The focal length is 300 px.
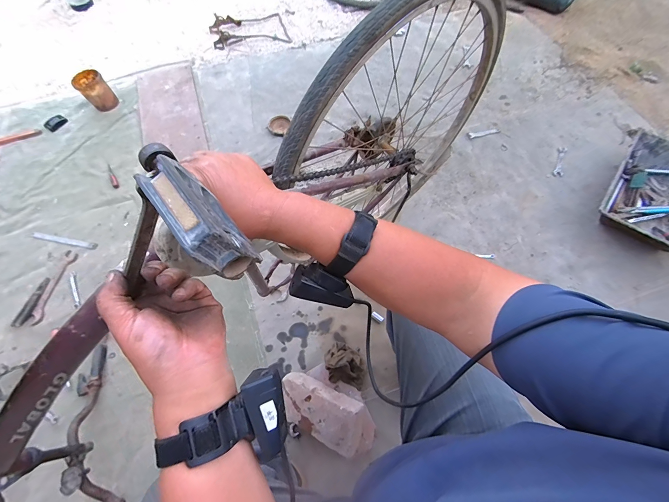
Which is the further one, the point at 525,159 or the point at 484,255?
the point at 525,159

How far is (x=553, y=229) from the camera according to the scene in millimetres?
1011

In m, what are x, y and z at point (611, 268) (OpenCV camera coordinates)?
(0.870, 0.055, 0.932)

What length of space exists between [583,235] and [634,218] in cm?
15.4

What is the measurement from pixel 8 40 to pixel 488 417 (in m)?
2.603

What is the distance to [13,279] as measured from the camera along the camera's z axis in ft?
3.351

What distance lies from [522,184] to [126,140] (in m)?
1.584

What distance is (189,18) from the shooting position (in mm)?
1650

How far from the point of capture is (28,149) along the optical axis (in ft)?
4.019

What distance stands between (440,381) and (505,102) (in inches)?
54.26

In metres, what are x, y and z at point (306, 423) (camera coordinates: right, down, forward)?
(-0.071, 0.433, 0.745)

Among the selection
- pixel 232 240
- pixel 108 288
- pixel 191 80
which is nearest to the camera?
pixel 232 240

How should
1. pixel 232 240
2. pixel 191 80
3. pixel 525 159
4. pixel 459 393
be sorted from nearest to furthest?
pixel 232 240 < pixel 459 393 < pixel 525 159 < pixel 191 80

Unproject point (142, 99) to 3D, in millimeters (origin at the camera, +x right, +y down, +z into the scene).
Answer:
(-874, -686, 1349)

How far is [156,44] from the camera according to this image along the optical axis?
1.570 meters

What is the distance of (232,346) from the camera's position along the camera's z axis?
0.900 metres

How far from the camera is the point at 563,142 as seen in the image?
117.2 centimetres

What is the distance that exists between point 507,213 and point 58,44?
233.6 centimetres

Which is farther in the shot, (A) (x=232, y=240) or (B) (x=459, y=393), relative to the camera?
(B) (x=459, y=393)

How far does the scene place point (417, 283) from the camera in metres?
0.284

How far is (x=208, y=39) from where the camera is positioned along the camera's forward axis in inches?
62.02

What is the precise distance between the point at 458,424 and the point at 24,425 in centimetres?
67.0

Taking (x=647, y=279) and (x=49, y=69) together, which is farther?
(x=49, y=69)
